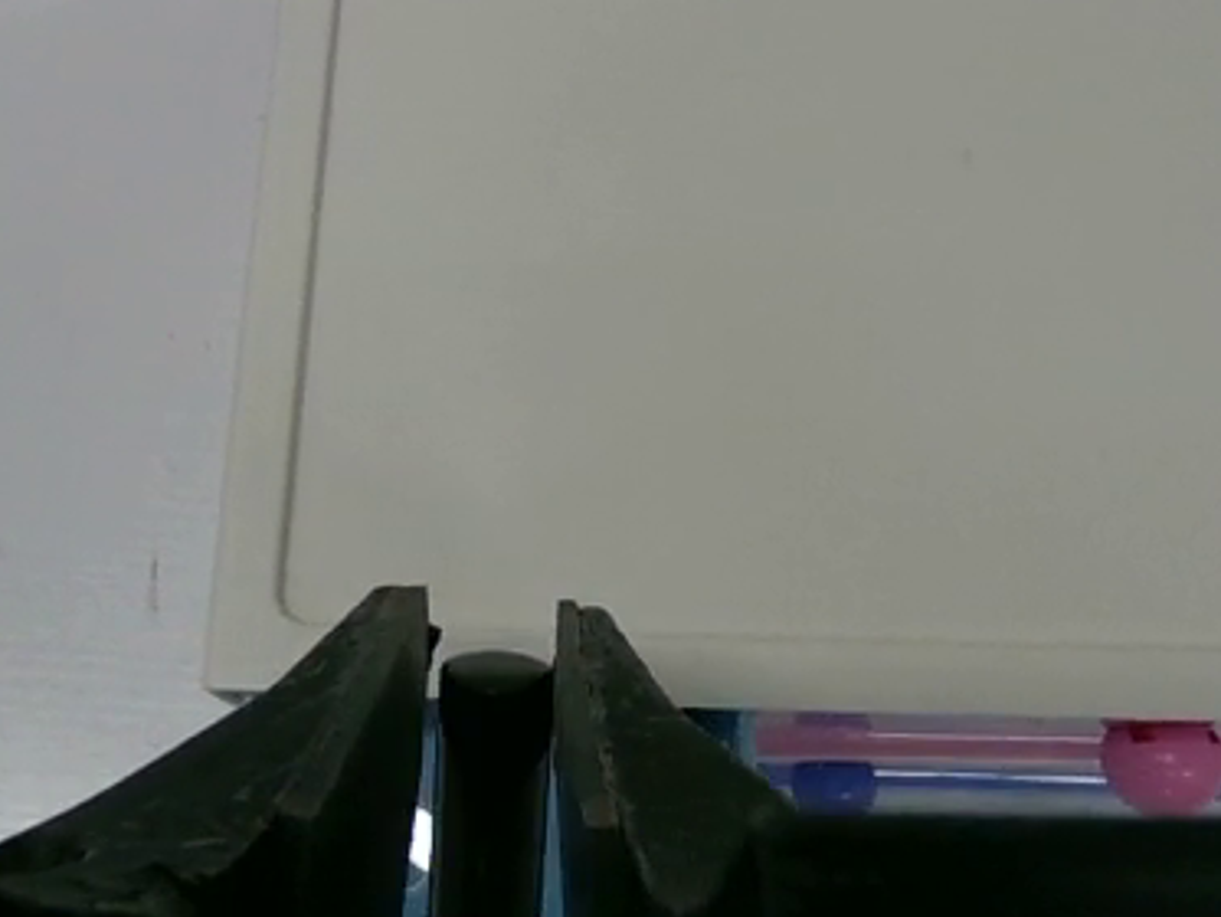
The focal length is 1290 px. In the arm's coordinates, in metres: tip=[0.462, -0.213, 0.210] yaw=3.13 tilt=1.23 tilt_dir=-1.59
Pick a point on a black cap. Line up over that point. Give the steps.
Black cap: at (489, 790)
Spot straight below the gripper: (481, 630)
Error right in the picture ≈ 0.001 m
Error up in the picture ≈ -0.019 m
Picture right, in the arm's axes = (cos(yaw), sin(yaw)) = (cos(3.13), sin(3.13)) = (-1.000, 0.012)
Picture up, in the arm's axes = (-sin(yaw), cos(yaw)) = (-0.012, -1.000)
Move = error right × picture right + error up × picture up = 0.001 × (-1.000, 0.012) + (-0.019) × (-0.012, -1.000) = (-0.001, 0.019) m
Goal = tip + move = (0.462, -0.213) + (-0.001, 0.019) = (0.461, -0.194) m
Length of the move = √((-0.001)² + 0.019²) = 0.019 m
Lined up already (within 0.02 m)? 0.019 < 0.02, so yes
